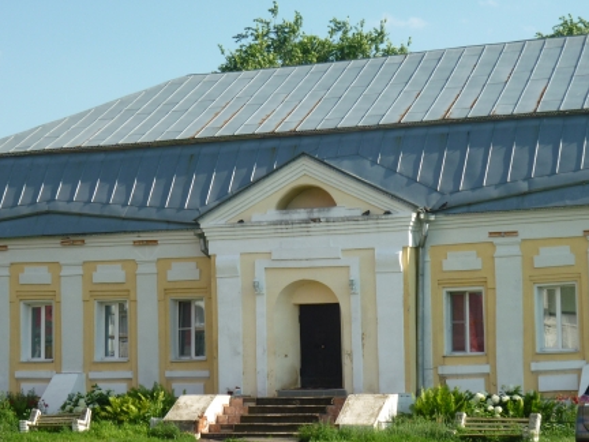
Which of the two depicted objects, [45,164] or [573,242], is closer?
[573,242]

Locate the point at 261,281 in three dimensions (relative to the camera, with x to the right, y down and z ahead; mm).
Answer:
(-674, 1224, 24016)

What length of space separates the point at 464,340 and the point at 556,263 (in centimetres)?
248

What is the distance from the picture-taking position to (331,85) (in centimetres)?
2888

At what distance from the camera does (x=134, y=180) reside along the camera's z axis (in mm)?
26603

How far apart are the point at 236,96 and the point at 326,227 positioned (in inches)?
280

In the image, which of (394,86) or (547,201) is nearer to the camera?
(547,201)

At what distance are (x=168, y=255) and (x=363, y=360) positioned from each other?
5.20m

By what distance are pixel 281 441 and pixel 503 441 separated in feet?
13.6

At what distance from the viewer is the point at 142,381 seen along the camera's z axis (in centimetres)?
2569

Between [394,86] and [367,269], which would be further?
[394,86]

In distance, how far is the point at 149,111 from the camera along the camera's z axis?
29.7 m

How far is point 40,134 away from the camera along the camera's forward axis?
96.3 feet

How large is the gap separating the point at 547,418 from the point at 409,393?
2963 mm

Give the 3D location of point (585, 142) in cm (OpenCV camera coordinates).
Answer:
(574, -154, 2345)

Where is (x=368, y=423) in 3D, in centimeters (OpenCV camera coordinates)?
(131, 358, 2097)

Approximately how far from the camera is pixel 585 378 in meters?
22.4

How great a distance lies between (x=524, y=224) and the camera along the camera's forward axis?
918 inches

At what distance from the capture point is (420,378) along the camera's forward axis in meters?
23.6

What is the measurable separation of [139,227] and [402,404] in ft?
23.4

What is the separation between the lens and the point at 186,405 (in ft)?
74.2
